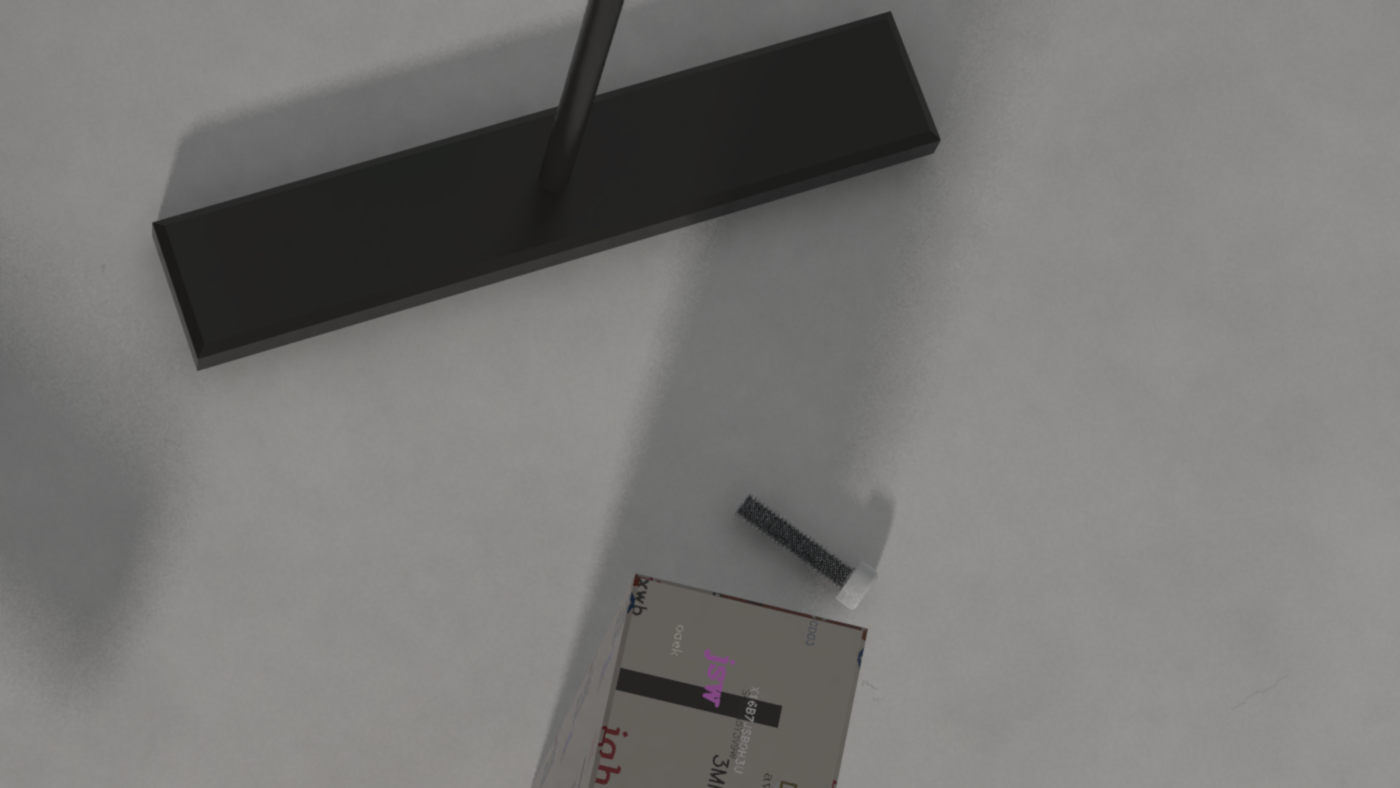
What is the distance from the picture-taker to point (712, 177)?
0.802 meters

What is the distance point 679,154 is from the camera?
803 mm

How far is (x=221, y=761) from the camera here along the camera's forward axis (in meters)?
0.766

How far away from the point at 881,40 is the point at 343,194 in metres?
0.117

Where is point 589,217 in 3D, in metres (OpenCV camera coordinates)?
(-0.022, -0.036, 0.796)

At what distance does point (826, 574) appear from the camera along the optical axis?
0.788 metres

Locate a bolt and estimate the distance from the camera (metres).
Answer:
(810, 552), 0.787 metres

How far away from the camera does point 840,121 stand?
2.656 ft

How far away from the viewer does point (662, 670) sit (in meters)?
0.603

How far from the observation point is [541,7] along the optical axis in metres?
0.821

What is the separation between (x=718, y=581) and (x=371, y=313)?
0.088m

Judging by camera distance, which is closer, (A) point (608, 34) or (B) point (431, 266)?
(A) point (608, 34)

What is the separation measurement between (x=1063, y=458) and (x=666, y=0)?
5.00 inches

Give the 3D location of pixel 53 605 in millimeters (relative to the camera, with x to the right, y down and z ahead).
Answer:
(-127, 41, 770)

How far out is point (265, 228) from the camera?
2.579 ft

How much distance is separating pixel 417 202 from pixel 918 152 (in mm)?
106

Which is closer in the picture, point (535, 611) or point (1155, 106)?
point (535, 611)

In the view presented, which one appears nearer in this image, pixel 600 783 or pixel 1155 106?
pixel 600 783
